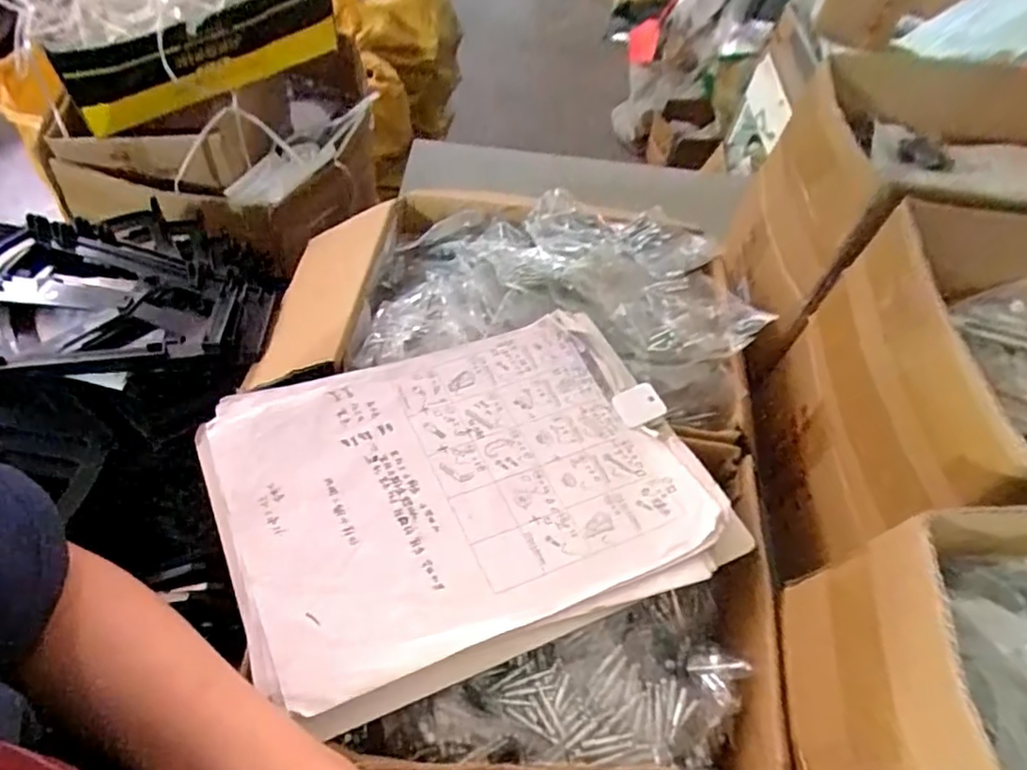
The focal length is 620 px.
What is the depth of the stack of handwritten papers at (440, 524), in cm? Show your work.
Opposite edges: (250, 675), (714, 478)
Physical size ≈ 34.2 cm
Size in pixels = sqrt((714 - 250)^2 + (675 - 478)^2) = 504 px
Distance = focal length * physical size / size in pixels = 620 * 34.2 / 504 = 42.1 cm
